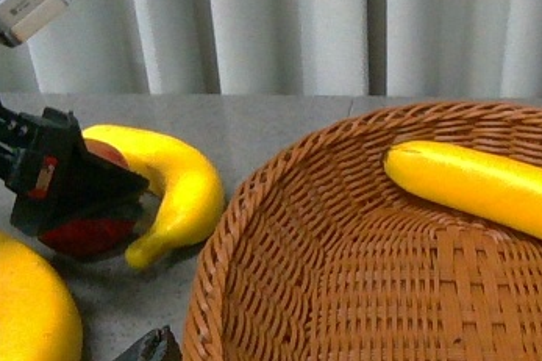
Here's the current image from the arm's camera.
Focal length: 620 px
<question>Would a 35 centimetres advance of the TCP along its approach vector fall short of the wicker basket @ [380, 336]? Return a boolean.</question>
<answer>False</answer>
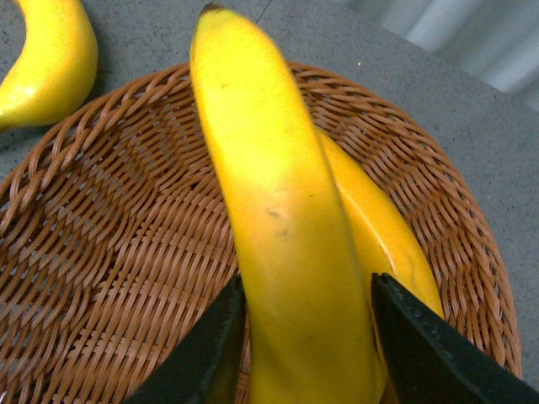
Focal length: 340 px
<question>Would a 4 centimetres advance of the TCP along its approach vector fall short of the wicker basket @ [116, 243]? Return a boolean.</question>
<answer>True</answer>
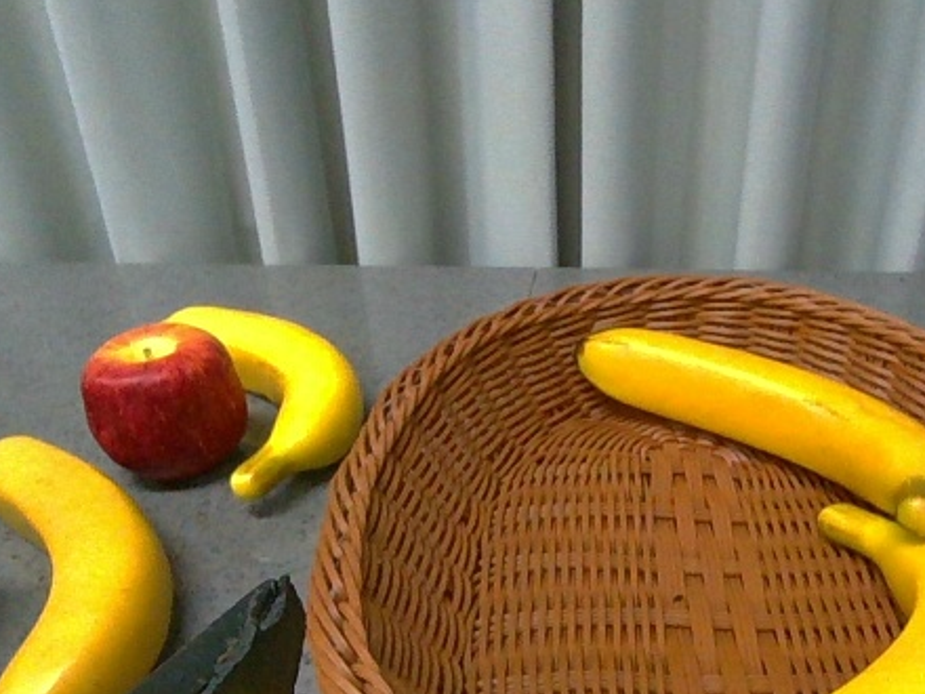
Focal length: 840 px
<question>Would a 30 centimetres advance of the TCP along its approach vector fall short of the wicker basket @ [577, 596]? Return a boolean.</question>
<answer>False</answer>
